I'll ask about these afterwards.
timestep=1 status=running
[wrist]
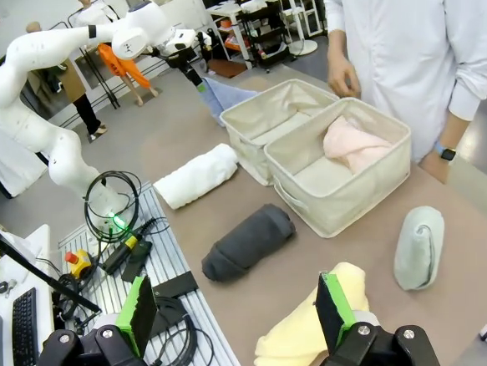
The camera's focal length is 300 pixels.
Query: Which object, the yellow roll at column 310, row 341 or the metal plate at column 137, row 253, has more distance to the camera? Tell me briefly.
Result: The metal plate is more distant.
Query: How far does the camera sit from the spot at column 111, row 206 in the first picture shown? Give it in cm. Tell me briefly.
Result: 100.8 cm from the camera.
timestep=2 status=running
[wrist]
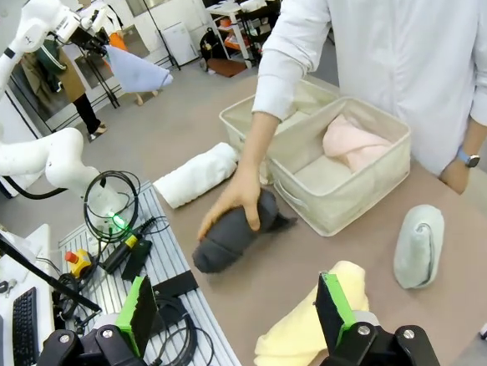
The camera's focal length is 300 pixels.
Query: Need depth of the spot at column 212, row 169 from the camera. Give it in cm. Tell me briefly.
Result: Depth: 80.7 cm.
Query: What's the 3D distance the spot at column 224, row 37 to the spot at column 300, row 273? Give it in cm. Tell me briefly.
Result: It's about 356.1 cm.
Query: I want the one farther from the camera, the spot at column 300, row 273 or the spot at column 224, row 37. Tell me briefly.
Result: The spot at column 224, row 37 sits farther back.
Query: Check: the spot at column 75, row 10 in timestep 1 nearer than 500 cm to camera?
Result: Yes.
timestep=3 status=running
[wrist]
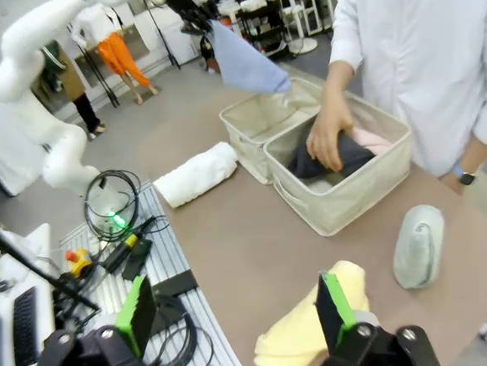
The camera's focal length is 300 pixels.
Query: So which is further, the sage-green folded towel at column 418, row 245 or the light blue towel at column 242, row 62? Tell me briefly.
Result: The farther one is the light blue towel.
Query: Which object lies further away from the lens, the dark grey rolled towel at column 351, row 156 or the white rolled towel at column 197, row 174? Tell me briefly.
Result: The white rolled towel is further away.
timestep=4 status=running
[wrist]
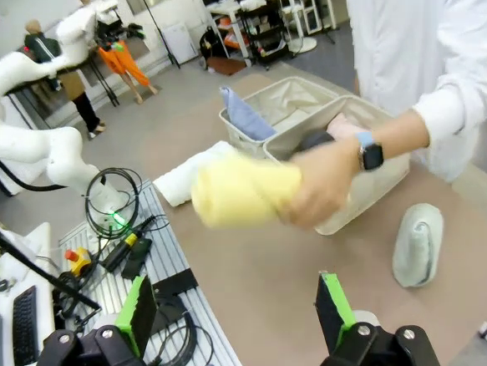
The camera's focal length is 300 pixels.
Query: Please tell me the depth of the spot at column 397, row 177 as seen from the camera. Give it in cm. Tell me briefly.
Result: I'd estimate 63.5 cm.
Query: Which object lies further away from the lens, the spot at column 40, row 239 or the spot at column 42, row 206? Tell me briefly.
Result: Looks like the spot at column 42, row 206.
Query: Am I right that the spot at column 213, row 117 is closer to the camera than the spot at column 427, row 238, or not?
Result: No.
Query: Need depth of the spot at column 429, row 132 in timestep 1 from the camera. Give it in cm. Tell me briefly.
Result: It's about 68.8 cm away.
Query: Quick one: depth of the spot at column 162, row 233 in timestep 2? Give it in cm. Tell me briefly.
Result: 98.8 cm or so.
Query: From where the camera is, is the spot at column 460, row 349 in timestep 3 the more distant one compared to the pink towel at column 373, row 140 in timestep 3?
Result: No.
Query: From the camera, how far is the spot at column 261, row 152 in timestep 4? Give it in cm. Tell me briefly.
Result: About 71.5 cm from the camera.
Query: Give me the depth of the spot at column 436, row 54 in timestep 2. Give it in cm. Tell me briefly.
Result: Maybe 47.2 cm.
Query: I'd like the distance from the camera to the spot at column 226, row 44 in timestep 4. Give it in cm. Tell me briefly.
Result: The spot at column 226, row 44 in timestep 4 sits about 353.0 cm away.
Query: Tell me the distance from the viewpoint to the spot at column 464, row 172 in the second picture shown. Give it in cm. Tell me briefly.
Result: That's 59.8 cm.
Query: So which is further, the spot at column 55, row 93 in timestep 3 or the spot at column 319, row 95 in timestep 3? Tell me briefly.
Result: The spot at column 55, row 93 in timestep 3 is further.
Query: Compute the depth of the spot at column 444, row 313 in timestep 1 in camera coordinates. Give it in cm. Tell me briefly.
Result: The camera is 43.3 cm from the spot at column 444, row 313 in timestep 1.
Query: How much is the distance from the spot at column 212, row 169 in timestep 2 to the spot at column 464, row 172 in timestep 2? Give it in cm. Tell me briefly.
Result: They're about 65.5 cm apart.
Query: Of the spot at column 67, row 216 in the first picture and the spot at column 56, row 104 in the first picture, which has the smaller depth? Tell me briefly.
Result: The spot at column 67, row 216 in the first picture is nearer.
